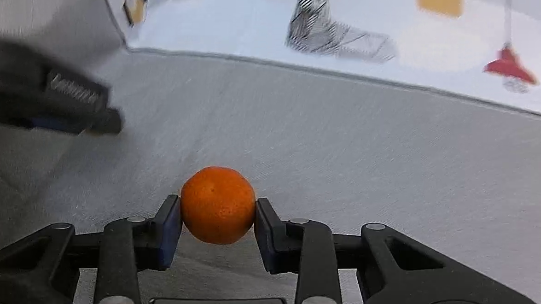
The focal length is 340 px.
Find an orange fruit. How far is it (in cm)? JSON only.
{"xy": [218, 198], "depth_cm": 13.6}
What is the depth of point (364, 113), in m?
0.28
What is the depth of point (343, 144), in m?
0.26
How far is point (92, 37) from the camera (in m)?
0.33
